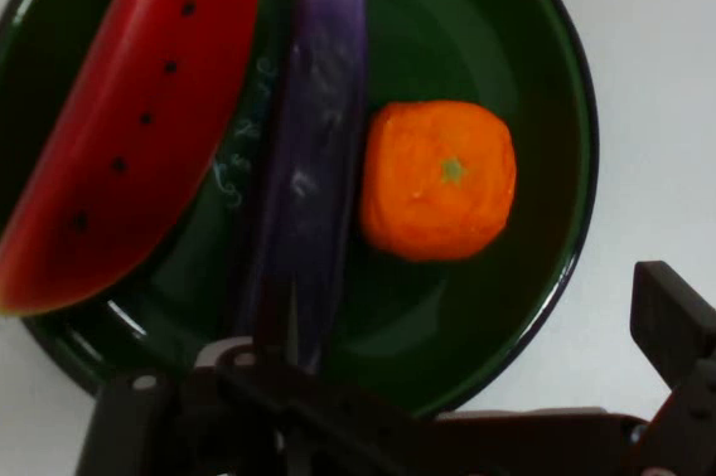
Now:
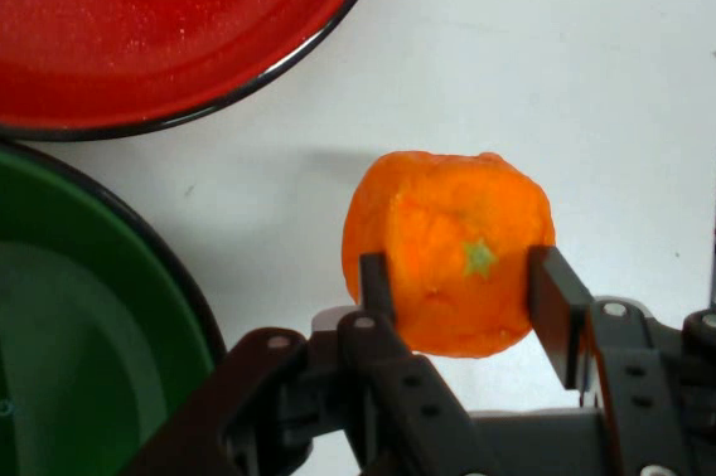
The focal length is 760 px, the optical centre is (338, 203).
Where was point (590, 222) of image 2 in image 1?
out of view
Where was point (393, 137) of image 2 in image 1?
out of view
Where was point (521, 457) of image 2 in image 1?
on the gripper
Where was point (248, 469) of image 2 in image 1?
on the gripper
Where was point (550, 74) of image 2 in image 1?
out of view
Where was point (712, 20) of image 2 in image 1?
out of view
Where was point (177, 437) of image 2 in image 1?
on the gripper
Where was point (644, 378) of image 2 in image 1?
on the gripper
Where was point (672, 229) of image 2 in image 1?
out of view
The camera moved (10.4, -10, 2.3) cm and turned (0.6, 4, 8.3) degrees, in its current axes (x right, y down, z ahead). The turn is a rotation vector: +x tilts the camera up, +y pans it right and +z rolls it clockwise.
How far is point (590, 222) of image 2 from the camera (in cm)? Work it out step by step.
Same point in image 1: out of view, so can't triangulate
Estimated depth ≈ 29.2 cm
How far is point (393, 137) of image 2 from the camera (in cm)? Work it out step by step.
Same point in image 1: out of view, so can't triangulate
Estimated depth ≈ 28.8 cm
